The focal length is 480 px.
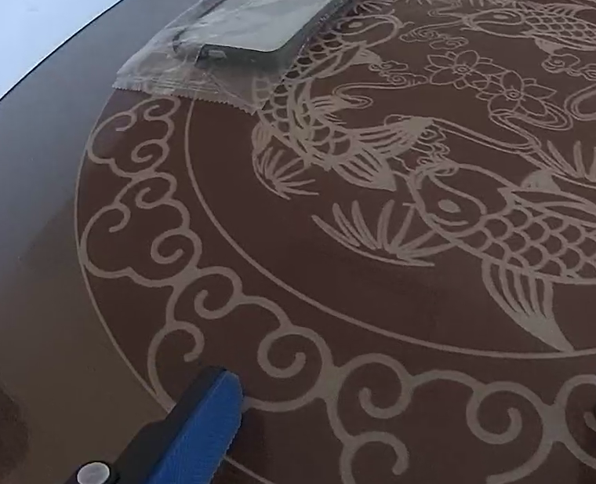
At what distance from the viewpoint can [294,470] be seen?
0.107 meters

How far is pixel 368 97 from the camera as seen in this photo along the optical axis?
184 mm

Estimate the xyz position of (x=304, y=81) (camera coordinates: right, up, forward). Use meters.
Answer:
(0.001, 0.068, 0.199)

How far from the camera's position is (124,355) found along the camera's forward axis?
136mm

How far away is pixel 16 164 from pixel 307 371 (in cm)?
18.6

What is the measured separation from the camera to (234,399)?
0.374 feet

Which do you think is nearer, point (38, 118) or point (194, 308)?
point (194, 308)

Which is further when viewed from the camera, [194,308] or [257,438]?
[194,308]

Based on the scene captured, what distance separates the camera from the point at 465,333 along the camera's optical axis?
11.8cm

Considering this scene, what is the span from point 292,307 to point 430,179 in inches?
2.44

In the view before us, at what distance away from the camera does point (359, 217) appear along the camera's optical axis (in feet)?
0.486

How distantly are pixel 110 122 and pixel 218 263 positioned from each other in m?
0.108

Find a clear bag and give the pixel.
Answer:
[291,14]

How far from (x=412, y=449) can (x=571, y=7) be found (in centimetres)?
24.3

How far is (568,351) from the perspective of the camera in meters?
0.108

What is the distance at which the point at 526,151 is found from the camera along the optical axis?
0.152 meters

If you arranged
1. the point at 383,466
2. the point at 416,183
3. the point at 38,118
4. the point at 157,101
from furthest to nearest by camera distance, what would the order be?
the point at 38,118
the point at 157,101
the point at 416,183
the point at 383,466

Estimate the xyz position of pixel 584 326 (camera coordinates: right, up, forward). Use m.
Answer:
(0.076, -0.024, 0.111)
